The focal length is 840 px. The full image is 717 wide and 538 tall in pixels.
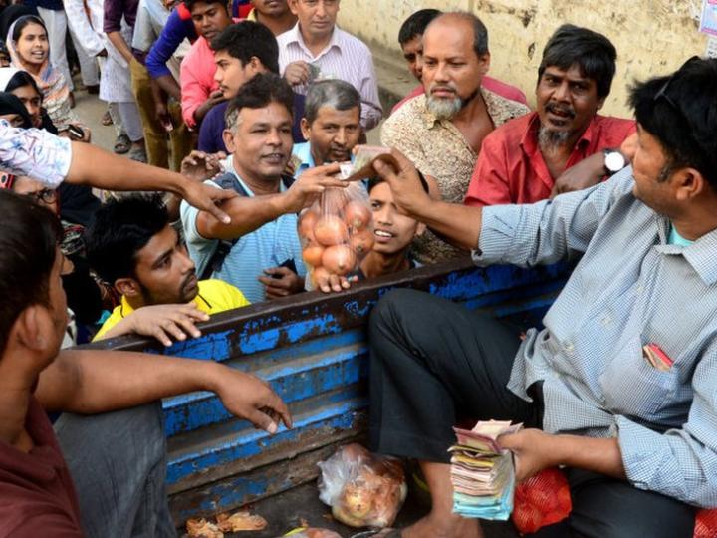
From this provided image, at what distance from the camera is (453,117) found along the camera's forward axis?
3.65 meters

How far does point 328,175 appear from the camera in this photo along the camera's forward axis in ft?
8.92

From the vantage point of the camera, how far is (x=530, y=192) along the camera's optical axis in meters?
3.38

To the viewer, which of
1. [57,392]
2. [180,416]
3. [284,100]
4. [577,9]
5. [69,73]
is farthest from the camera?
[69,73]

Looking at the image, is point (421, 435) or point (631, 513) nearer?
point (631, 513)

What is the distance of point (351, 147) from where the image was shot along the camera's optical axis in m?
3.56

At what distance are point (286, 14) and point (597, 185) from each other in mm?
2971

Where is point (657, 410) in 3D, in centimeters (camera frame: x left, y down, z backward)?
(-79, 37, -223)

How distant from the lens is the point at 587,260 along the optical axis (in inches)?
98.9

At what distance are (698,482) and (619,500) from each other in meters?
0.20

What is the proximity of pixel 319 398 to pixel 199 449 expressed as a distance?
413 mm

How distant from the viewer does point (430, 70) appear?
3.61 m

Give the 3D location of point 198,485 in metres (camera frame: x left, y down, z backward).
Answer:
(0.49, 0.66, -2.55)

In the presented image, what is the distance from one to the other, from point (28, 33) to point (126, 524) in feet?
14.9

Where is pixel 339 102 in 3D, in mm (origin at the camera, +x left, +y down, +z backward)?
(81, -692, -3488)

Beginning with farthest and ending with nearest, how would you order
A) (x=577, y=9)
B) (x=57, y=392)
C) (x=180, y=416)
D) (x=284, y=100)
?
(x=577, y=9), (x=284, y=100), (x=180, y=416), (x=57, y=392)

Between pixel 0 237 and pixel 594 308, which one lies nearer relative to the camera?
pixel 0 237

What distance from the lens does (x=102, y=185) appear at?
8.98ft

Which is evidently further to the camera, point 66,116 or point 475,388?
point 66,116

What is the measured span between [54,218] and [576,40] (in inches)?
89.0

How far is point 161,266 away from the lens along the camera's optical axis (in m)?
2.70

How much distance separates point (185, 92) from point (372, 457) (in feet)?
9.74

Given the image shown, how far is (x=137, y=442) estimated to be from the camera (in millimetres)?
2141
